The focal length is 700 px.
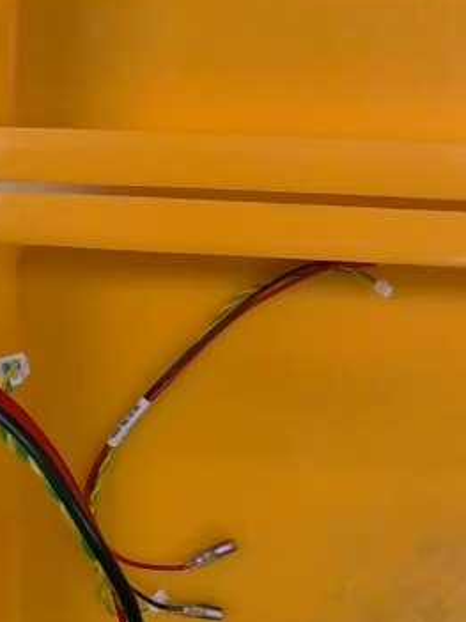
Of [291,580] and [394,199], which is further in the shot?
[291,580]

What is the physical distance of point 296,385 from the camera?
27.0cm

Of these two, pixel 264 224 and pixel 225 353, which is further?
pixel 225 353

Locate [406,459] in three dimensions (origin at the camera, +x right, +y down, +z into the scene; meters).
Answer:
(0.065, 0.057, 0.276)

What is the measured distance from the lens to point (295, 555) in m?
0.281

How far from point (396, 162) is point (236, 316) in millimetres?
91

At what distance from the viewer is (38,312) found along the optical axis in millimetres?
262

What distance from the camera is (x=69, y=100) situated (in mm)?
251

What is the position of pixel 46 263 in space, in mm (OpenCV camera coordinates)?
(-70, -18, 259)

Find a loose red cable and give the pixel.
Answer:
(240, 311)

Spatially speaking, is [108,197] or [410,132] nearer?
[108,197]

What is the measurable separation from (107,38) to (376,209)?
121 millimetres

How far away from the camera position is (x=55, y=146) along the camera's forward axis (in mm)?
191

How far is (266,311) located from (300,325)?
1.4 centimetres

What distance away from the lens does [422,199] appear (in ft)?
0.650

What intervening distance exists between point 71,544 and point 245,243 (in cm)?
15.5

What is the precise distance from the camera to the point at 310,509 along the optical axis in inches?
10.93

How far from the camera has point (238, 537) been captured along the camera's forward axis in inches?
10.97
